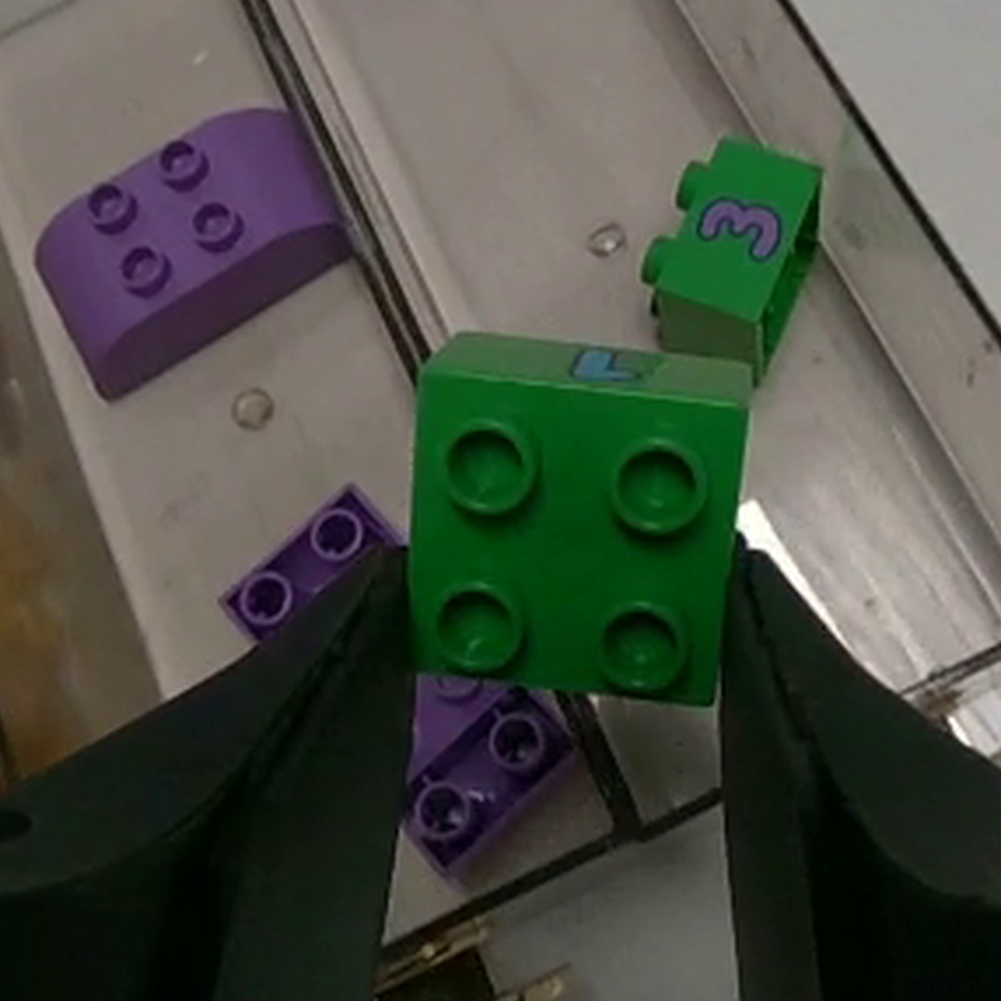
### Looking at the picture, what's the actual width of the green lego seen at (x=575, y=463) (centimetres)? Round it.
Best guess: 3 centimetres.

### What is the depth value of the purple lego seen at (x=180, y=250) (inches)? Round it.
Around 10 inches.

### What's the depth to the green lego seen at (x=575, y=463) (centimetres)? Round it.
Somewhere near 13 centimetres.

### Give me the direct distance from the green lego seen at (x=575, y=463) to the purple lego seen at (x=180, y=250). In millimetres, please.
My estimate is 160 millimetres.

